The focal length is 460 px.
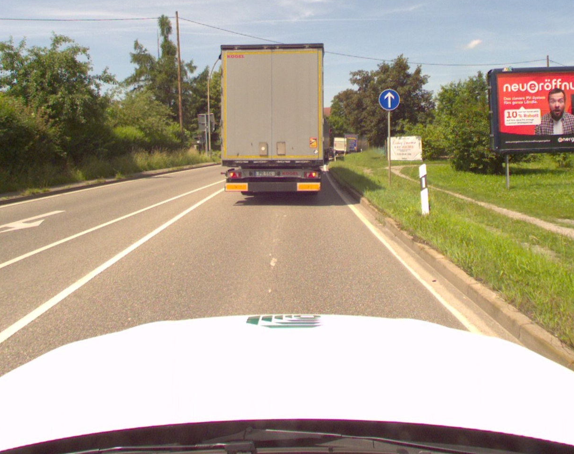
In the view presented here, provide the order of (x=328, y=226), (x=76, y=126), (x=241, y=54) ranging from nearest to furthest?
(x=328, y=226) → (x=241, y=54) → (x=76, y=126)

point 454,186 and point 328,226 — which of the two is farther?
point 454,186

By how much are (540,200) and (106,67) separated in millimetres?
17215

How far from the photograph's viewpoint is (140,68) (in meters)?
40.8

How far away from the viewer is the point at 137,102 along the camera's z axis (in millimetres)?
27857

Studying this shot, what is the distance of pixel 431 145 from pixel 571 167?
1075 cm

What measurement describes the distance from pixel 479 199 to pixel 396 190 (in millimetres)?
3483

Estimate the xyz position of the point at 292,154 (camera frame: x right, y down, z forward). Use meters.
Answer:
(0.11, -1.78, 11.26)

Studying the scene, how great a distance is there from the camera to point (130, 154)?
24.3m

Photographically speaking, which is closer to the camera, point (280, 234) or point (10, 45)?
point (280, 234)

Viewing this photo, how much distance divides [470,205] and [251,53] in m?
7.00

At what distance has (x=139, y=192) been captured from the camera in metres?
14.5

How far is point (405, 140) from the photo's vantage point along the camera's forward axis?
33.7m

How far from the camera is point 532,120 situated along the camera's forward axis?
15111 mm

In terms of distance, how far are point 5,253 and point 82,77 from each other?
1502 cm

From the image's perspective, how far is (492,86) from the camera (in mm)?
15043

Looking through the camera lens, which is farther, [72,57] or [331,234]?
[72,57]

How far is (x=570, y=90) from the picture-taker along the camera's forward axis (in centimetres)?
1491

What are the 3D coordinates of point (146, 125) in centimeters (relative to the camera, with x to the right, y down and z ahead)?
(-897, -636, 2817)

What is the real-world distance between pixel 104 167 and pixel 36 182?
516 cm

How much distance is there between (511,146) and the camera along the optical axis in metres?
15.3

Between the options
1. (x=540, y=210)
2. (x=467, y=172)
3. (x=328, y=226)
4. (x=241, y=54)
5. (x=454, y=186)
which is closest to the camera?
(x=328, y=226)

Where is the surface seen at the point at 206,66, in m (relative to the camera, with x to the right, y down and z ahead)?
(-8.13, -15.90, 43.86)
